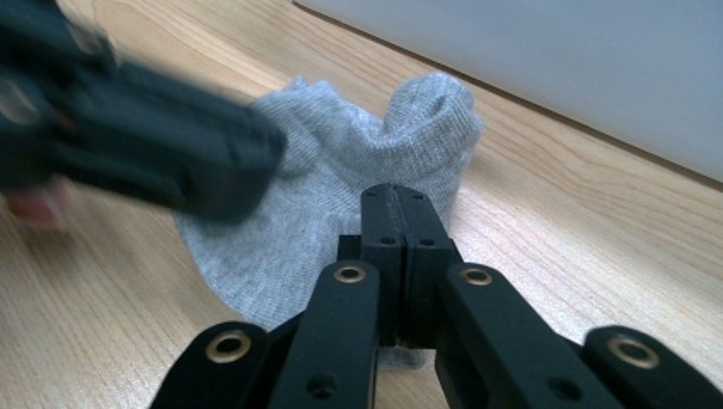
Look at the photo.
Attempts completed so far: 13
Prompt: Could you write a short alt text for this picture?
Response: Black gripper jaws reach toward a crumpled grey knit cloth item on a light wood-grain surface.

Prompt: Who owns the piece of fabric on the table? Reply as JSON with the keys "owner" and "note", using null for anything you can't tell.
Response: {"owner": null, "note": "The photo doesn't show who owns it."}

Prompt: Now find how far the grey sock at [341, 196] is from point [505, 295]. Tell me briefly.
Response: approx 5.3cm

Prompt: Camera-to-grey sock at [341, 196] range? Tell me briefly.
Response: I'd say 10.3cm.

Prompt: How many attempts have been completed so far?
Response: 13 attempts

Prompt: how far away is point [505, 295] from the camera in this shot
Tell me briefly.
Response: Looks like 6.4cm.

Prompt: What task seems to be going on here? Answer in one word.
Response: Grasping

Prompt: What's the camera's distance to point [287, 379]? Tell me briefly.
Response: Roughly 4.7cm from the viewpoint.

